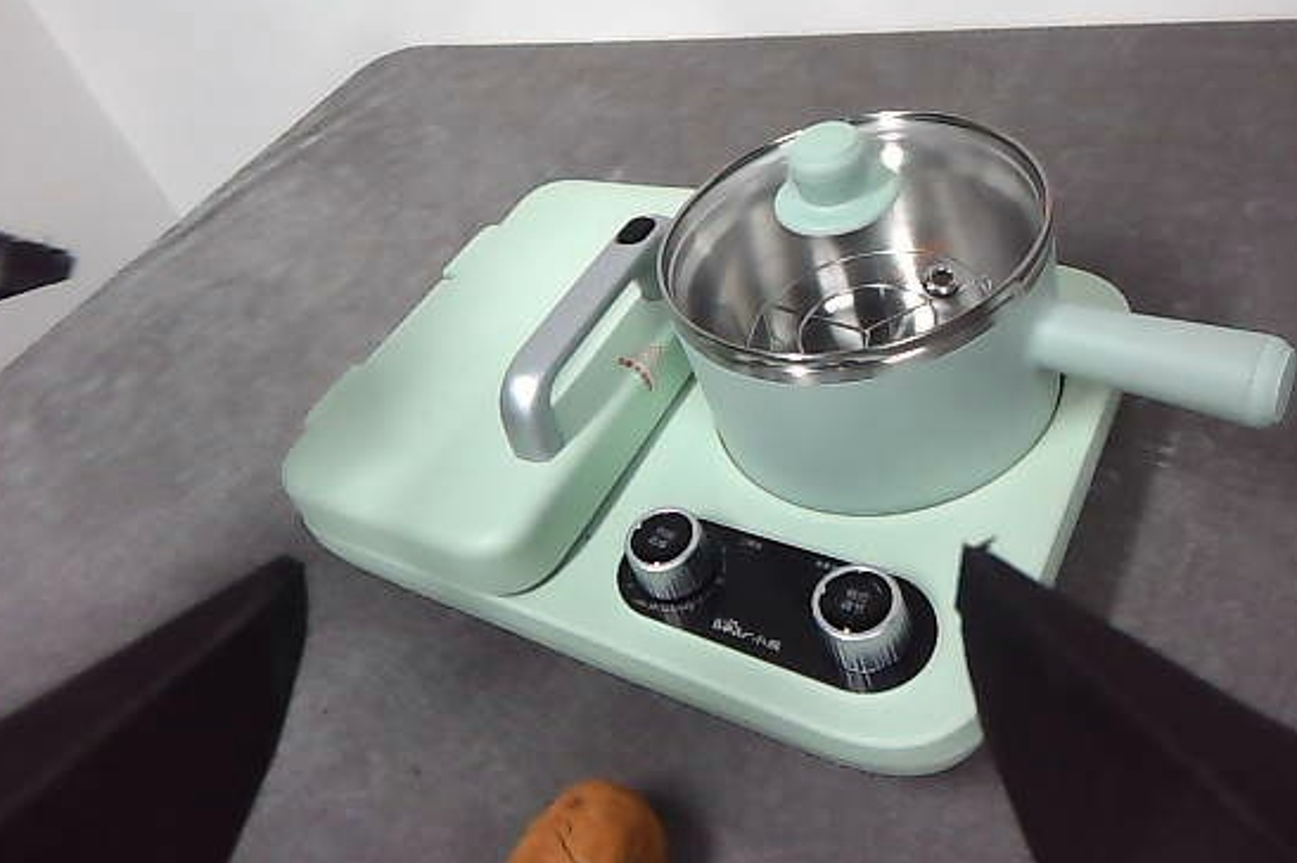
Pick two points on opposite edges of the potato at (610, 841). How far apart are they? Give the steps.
Real span ≈ 5.7 cm
Opposite edges: (518, 841), (669, 841)
Apparent span = 669 - 518 = 151 px
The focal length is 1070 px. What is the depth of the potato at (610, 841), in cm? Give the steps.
Depth = focal length × real span / apparent span = 1070 × 5.7 / 151 = 40.4 cm
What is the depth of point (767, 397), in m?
0.412
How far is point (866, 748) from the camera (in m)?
0.375
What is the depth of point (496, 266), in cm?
60.2
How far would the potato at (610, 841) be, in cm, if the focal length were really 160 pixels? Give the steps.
Depth = focal length × real span / apparent span = 160 × 5.7 / 151 = 6.0 cm
